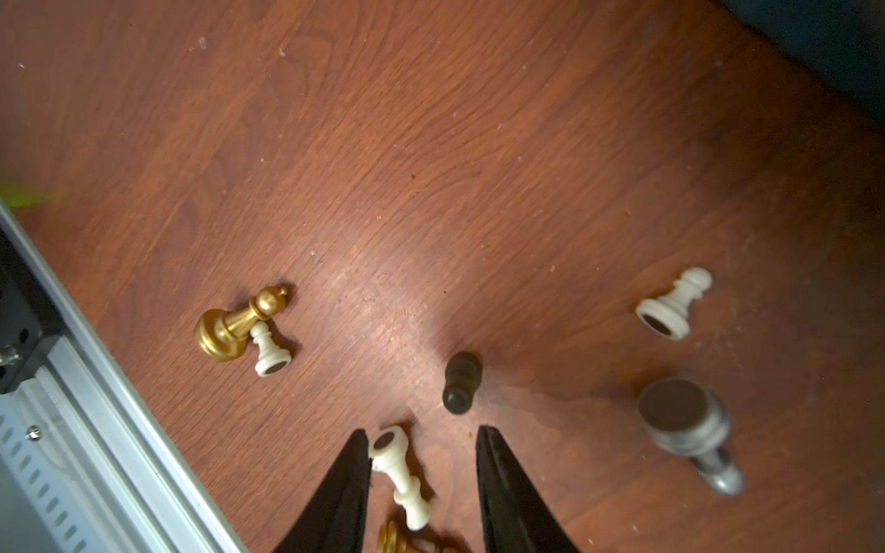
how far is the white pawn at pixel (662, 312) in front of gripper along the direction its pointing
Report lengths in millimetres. 30 millimetres
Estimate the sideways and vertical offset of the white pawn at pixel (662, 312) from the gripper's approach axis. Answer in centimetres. Right 8.1 centimetres; up 2.7 centimetres
